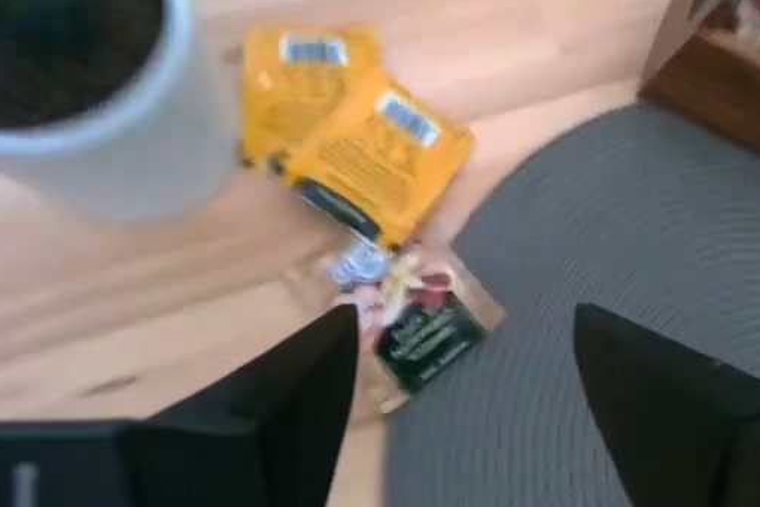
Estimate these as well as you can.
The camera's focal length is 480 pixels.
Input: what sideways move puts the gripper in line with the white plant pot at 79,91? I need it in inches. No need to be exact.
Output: Just about 5 inches to the left.
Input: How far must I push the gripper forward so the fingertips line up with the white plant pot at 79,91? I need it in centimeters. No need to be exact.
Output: The white plant pot at 79,91: 6 centimeters.
